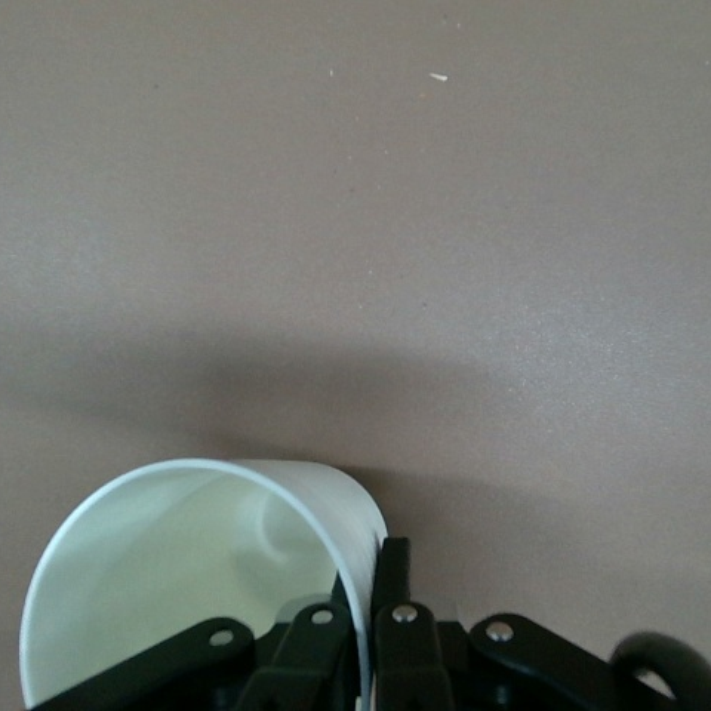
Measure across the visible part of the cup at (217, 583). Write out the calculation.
Physical size: about 8.0 cm
Edge pixels: (30, 583), (371, 583)
Apparent size = 371 - 30 = 341 px
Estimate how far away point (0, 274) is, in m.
0.207
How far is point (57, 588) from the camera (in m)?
0.138
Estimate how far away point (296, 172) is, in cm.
20.5
